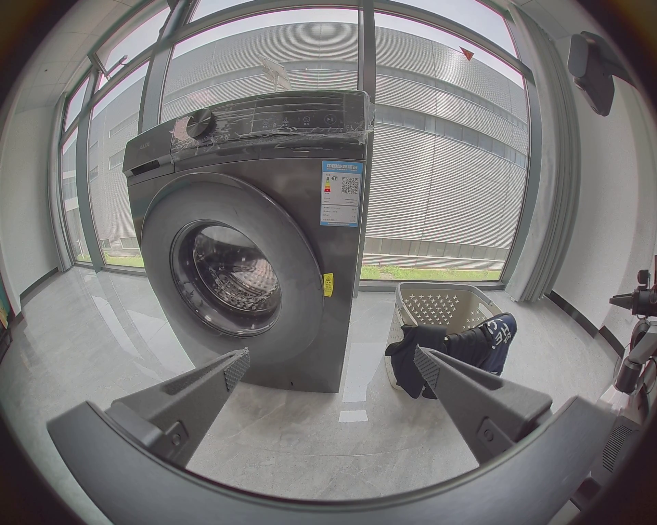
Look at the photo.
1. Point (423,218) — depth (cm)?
108.5 centimetres.
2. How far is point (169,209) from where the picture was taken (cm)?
27.6 centimetres.
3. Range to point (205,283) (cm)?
47.2 centimetres.
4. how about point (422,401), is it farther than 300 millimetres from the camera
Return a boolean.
True
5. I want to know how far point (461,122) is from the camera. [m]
0.794 metres.
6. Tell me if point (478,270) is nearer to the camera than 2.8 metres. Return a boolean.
True
